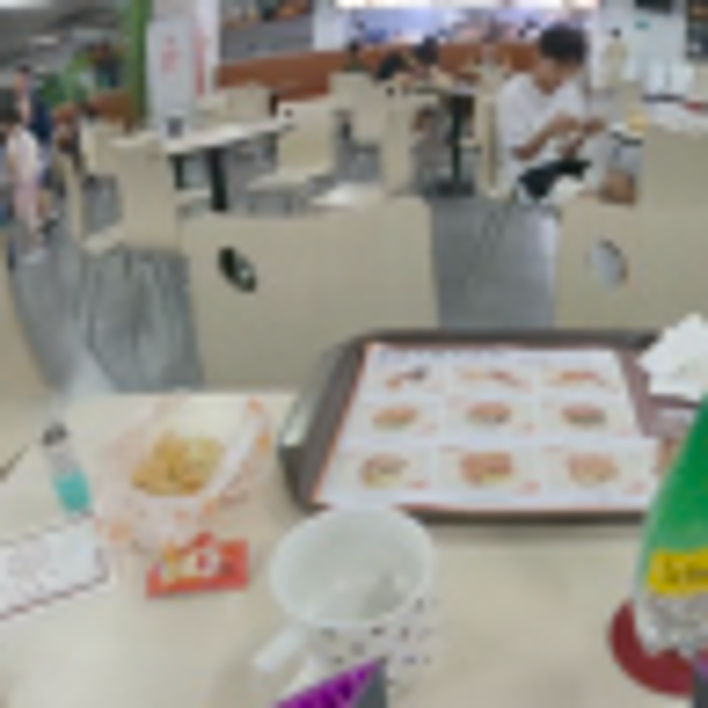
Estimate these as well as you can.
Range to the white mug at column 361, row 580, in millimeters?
It's roughly 371 millimeters from the lens.
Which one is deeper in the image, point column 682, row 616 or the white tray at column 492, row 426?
The more distant is the white tray at column 492, row 426.
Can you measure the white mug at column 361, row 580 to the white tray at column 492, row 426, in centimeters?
That's roughly 22.7 centimeters.
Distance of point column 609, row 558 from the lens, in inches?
It's 15.7 inches away.
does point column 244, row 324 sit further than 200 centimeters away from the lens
no
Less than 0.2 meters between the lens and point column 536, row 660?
no
